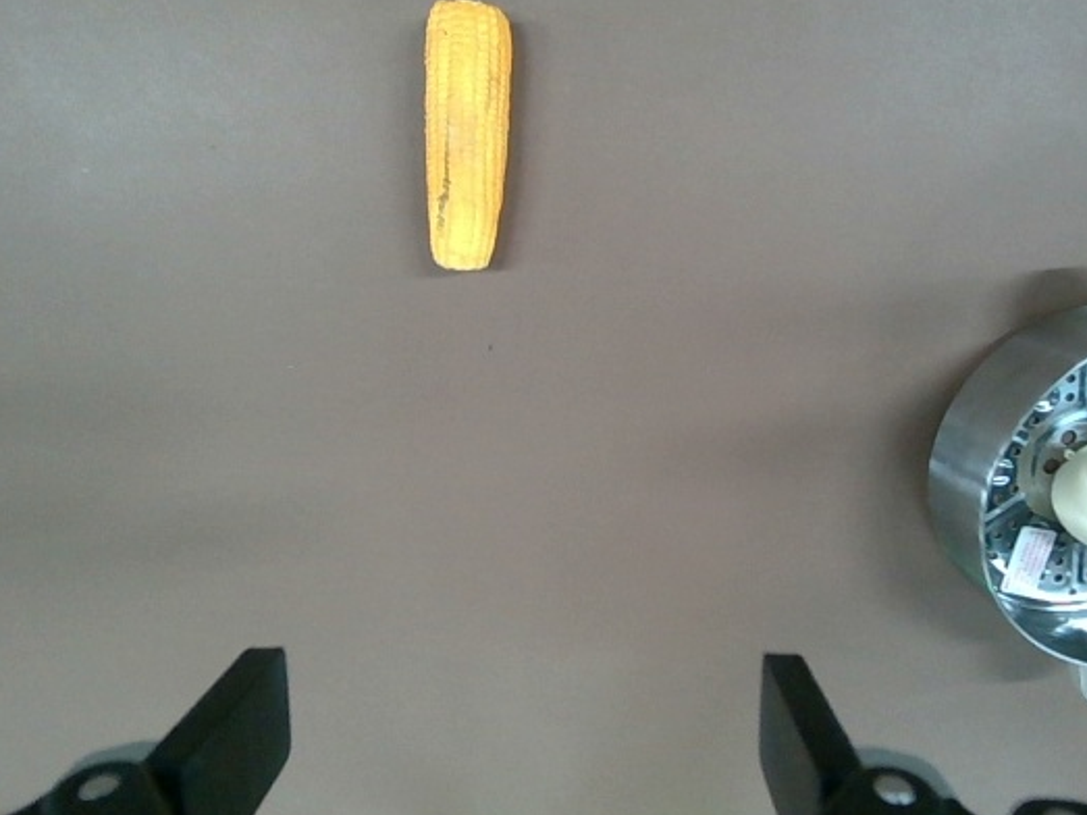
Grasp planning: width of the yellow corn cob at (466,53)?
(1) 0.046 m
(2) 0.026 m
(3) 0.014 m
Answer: 1
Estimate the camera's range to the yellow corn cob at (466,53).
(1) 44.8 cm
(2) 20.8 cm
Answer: 1
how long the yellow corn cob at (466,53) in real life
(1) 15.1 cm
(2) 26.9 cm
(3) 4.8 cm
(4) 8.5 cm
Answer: 1
